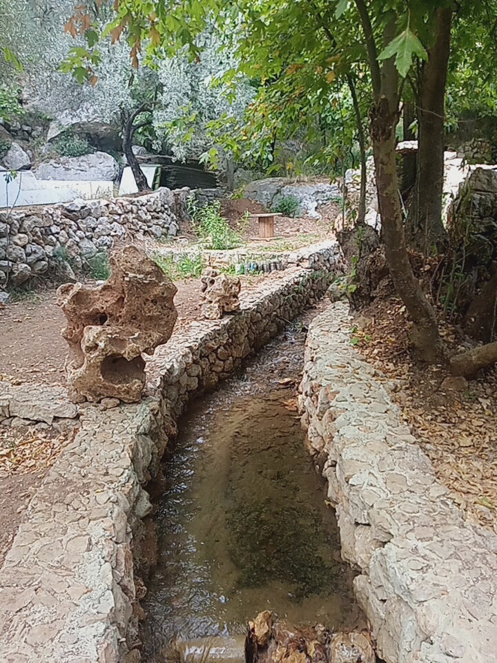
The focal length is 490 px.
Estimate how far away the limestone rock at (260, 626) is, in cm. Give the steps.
Opposite edges: (264, 610), (261, 646)
Physical size ≈ 17.3 cm
Size in pixels = √((264 - 261)² + (646 - 610)²) = 36 px
Depth = focal length × physical size / size in pixels = 490 × 17.3 / 36 = 235.5 cm
